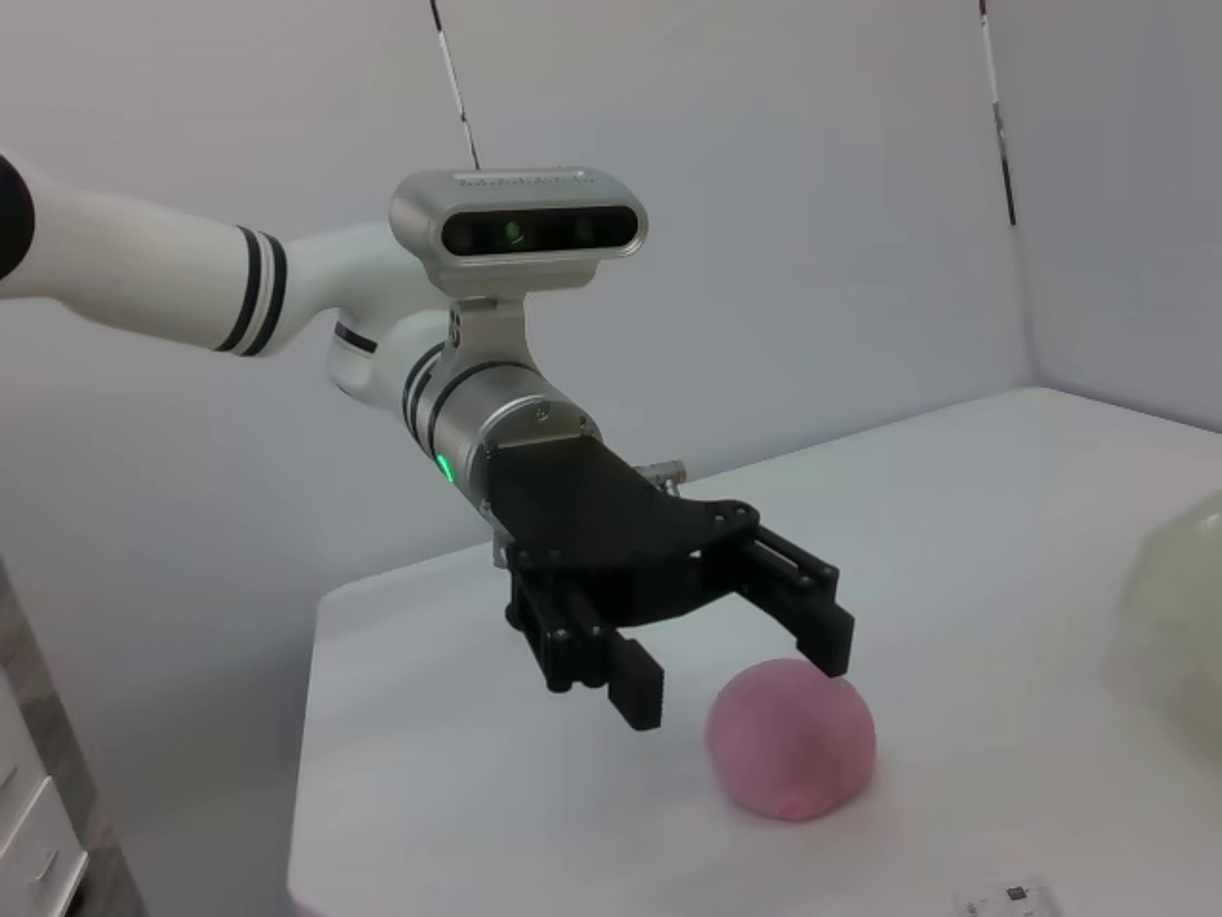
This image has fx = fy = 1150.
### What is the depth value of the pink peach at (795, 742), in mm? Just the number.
448

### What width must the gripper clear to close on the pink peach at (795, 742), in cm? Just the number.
6.8

